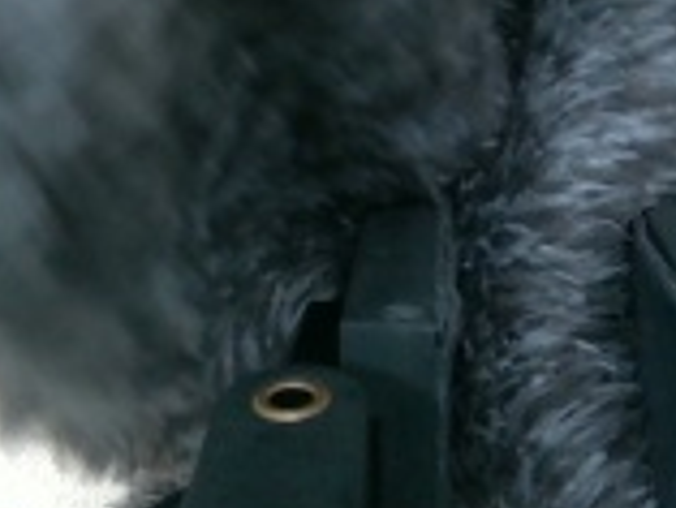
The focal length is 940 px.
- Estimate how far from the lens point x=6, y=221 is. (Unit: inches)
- 3.4 in or so.
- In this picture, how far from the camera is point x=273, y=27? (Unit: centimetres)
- 8.5 cm or so.
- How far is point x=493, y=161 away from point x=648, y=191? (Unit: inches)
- Just about 0.6 in.
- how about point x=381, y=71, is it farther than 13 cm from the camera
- no
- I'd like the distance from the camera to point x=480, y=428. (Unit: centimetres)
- Roughly 8.1 cm.
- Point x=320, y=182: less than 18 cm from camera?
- yes
